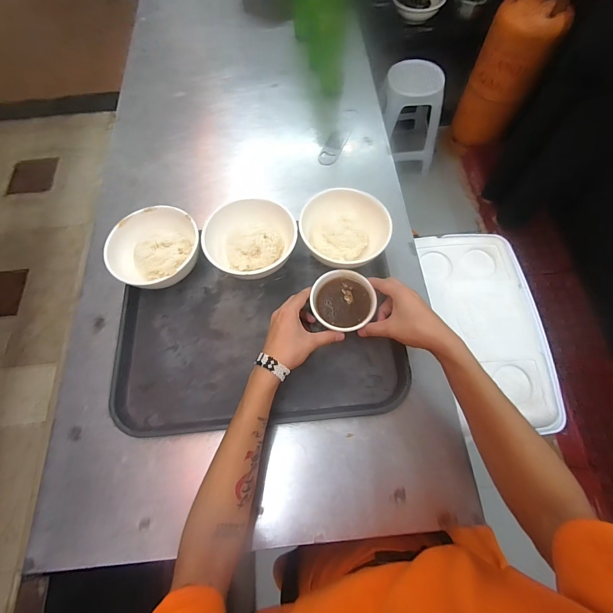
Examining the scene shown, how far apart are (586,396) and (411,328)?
152.3cm

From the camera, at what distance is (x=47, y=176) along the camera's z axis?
2190 millimetres

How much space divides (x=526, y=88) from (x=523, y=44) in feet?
0.564

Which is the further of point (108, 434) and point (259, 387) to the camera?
point (108, 434)

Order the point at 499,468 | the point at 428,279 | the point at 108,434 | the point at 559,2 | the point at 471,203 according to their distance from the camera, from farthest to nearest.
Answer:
the point at 471,203
the point at 559,2
the point at 428,279
the point at 108,434
the point at 499,468

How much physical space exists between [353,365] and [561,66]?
1.724 m

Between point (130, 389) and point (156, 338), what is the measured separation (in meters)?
0.083

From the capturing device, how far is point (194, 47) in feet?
2.715

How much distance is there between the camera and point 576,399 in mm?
1437

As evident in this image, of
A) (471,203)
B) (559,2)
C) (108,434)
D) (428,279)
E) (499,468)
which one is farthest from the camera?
(471,203)

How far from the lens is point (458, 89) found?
172.3 cm

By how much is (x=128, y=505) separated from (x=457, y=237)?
0.832 meters

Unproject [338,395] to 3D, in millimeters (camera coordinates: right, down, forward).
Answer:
(49, 134, 477)

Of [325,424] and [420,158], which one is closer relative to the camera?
[325,424]

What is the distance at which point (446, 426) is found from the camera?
1.516 feet

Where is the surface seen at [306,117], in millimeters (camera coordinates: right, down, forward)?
(0, -442, 740)

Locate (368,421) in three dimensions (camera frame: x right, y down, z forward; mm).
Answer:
(92, 169, 466)

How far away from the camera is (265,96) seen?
2.532 ft

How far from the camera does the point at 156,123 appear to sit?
28.00 inches

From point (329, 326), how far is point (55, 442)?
1.430 feet

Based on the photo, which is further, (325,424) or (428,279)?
(428,279)

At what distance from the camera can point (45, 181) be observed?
216.3 cm

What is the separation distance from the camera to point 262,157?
2.252 feet
